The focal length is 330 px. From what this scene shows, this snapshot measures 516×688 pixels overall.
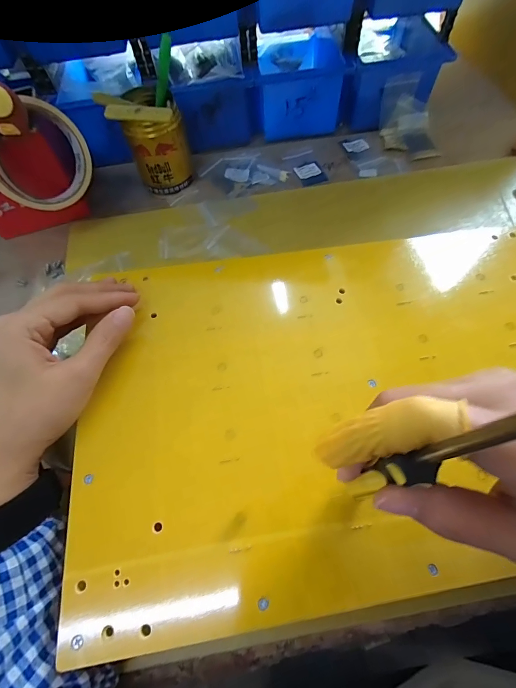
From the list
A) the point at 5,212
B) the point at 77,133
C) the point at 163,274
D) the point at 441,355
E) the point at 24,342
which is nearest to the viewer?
the point at 24,342

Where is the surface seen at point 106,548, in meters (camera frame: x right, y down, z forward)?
(-0.085, 0.114, 0.187)

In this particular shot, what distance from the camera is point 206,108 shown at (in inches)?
15.35

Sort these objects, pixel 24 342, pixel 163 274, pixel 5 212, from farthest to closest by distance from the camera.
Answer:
pixel 5 212 → pixel 163 274 → pixel 24 342

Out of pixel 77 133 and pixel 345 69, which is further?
pixel 345 69

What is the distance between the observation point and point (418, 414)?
0.378 ft

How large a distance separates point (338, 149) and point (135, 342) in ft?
1.186

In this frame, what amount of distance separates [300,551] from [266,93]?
0.455 metres

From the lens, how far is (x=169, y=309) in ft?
0.860

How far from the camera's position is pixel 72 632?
0.554ft

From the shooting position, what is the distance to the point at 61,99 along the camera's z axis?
373mm

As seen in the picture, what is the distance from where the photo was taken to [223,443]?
0.214 m

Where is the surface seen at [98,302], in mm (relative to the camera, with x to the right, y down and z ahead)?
(-109, -28, 229)

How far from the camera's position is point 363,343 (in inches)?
9.83

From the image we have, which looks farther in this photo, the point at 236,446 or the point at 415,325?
the point at 415,325

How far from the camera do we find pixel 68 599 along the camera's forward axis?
17.5 centimetres

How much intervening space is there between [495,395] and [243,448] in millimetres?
139

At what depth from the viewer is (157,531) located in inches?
7.52

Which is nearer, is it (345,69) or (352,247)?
(352,247)

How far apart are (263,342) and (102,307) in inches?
4.54

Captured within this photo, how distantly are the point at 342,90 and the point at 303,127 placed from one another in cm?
5.7

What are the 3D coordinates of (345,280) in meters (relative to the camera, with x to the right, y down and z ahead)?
(0.072, -0.052, 0.276)

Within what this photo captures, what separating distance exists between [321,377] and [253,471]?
0.078 metres
